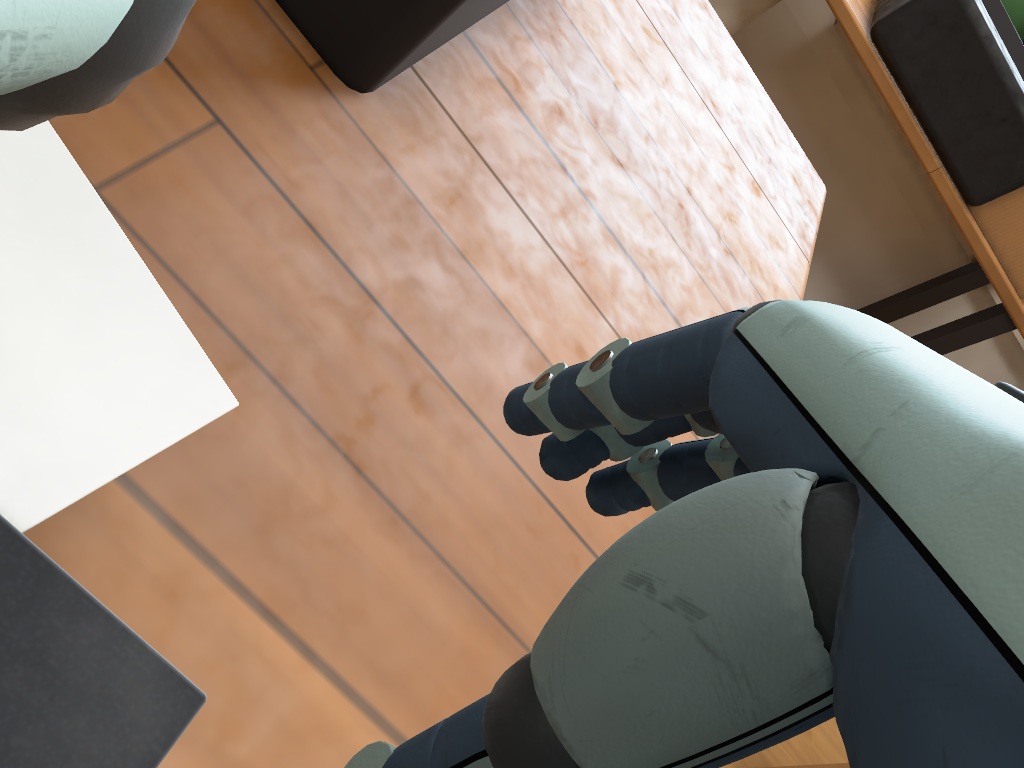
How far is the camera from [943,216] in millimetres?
2579

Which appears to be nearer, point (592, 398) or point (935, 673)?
point (935, 673)

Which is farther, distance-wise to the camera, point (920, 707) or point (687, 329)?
point (687, 329)

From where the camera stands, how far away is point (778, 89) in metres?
2.54

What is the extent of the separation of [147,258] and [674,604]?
36.3 cm

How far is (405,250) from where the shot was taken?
1.665ft

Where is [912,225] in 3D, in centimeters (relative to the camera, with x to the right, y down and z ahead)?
(128.4, -50.8, 263.0)

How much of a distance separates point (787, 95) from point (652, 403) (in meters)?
2.69

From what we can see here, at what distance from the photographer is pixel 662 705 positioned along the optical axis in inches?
3.12

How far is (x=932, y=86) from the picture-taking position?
6.473ft

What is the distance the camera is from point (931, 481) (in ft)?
0.23

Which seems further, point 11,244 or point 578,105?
point 578,105

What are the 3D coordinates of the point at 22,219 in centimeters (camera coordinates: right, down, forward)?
(-17.5, -5.9, 29.3)

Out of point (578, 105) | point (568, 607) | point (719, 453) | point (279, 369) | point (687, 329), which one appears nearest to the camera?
point (568, 607)

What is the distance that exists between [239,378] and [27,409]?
0.409 ft

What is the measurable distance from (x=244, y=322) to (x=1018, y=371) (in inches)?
118.68

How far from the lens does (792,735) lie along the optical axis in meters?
0.08

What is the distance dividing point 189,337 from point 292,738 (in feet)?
0.57

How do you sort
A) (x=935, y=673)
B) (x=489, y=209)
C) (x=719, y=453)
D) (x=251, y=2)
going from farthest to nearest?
(x=489, y=209) > (x=251, y=2) > (x=719, y=453) > (x=935, y=673)

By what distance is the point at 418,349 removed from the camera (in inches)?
19.12

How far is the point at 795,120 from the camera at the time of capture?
2574 millimetres

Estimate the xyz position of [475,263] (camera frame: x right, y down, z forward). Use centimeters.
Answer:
(-2.5, -8.1, 55.3)

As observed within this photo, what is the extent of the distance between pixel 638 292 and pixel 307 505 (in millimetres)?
389
